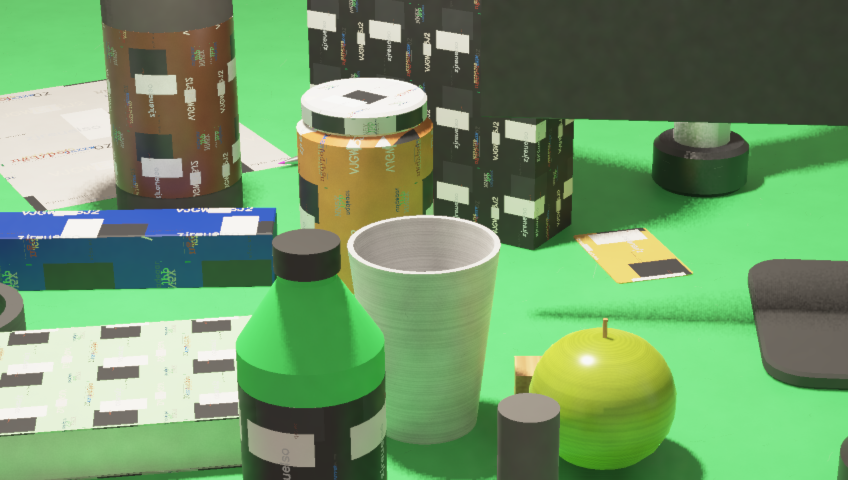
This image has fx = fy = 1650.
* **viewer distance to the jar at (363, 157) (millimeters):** 1014
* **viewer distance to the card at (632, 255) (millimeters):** 1118
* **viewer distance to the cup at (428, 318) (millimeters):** 844
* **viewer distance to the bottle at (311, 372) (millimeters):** 714
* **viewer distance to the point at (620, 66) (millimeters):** 960
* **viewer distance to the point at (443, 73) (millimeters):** 1120
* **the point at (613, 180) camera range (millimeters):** 1256
